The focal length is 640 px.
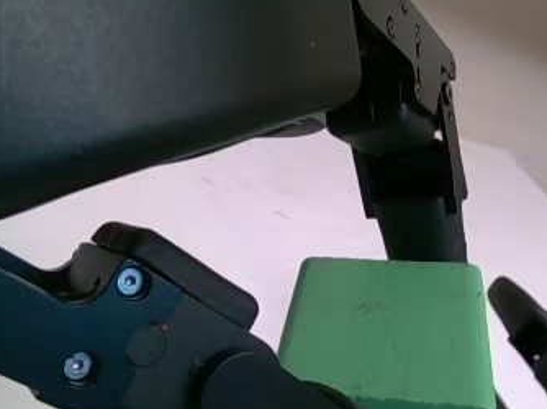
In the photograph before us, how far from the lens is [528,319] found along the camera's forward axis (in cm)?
30.2

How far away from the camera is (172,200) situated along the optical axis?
46.9 centimetres

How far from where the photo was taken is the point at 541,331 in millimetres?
296

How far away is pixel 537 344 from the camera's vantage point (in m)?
0.296

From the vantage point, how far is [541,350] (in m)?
0.293

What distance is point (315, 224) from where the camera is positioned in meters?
0.526

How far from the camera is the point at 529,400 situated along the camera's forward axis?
441 mm
